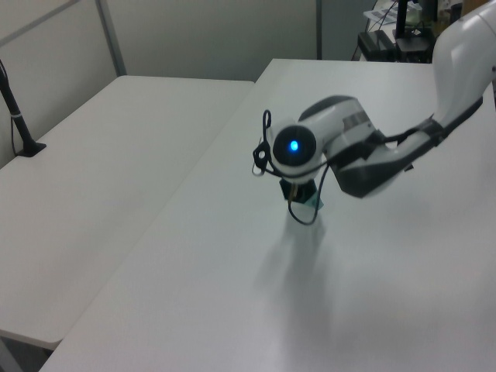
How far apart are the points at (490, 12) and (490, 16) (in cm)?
0.8
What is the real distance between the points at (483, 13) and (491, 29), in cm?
2.9
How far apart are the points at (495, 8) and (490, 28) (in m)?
0.033
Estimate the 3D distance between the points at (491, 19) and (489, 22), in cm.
0.5
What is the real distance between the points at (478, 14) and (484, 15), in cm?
1.2
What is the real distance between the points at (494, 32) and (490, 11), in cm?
3.6
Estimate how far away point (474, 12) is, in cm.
73.0
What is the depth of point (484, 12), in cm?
71.4
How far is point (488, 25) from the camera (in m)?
0.706
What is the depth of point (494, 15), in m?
0.704
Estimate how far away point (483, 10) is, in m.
0.717
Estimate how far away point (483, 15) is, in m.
0.711
